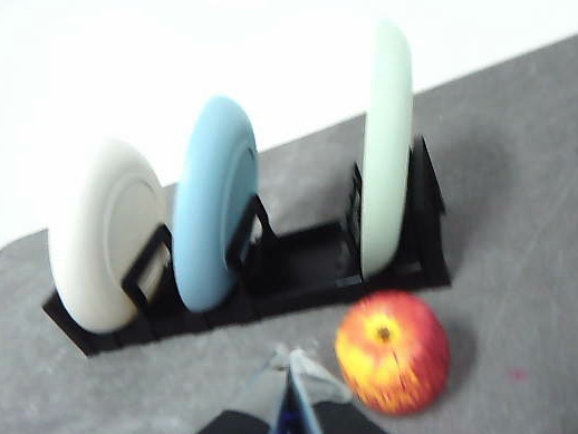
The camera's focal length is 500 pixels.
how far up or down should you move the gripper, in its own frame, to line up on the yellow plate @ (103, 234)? Down by 69 mm
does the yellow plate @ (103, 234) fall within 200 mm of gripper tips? No
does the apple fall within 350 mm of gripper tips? Yes
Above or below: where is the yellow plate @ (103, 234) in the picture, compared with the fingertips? Above
